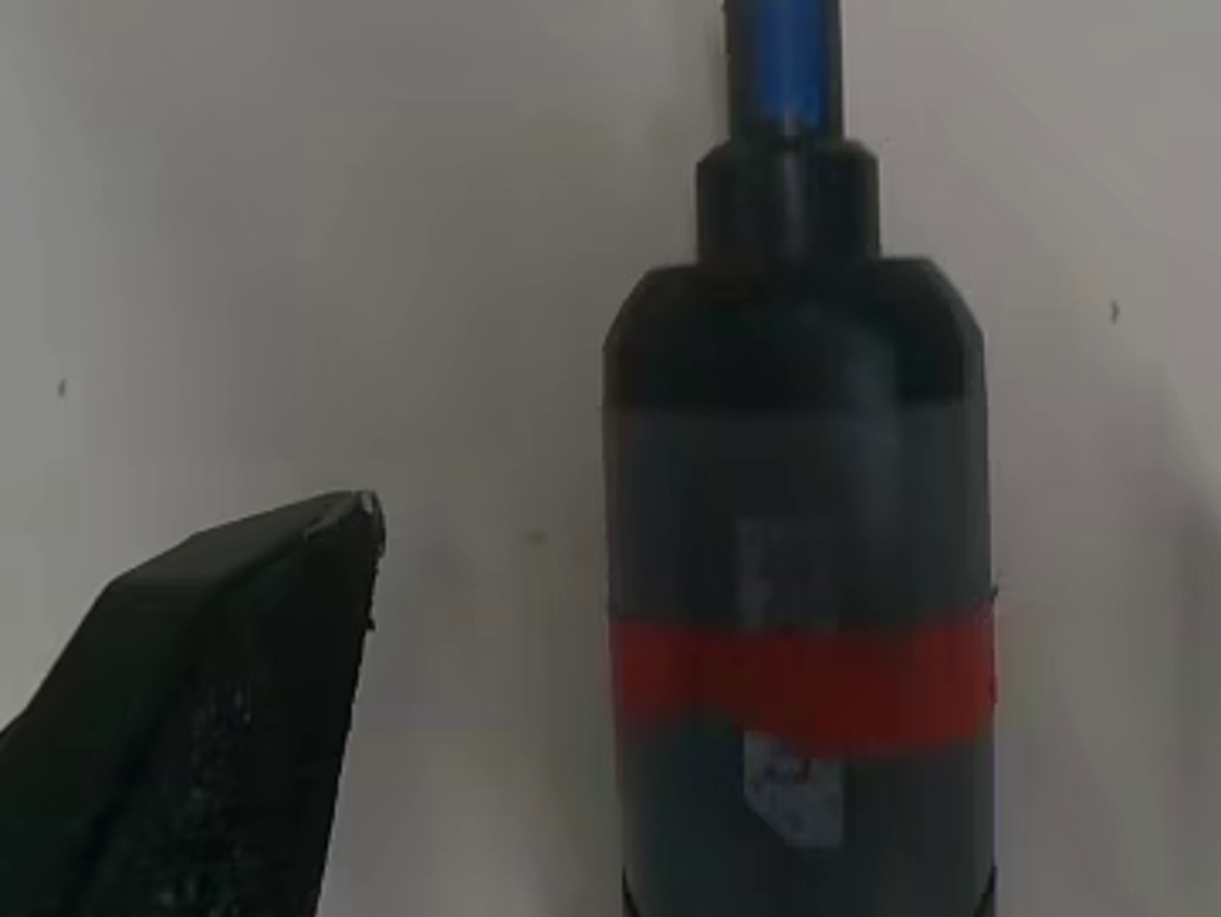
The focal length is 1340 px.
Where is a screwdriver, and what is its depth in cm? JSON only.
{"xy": [799, 614], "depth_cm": 10.0}
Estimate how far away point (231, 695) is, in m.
0.074
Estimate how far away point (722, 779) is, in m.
0.100
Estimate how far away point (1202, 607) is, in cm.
12.5
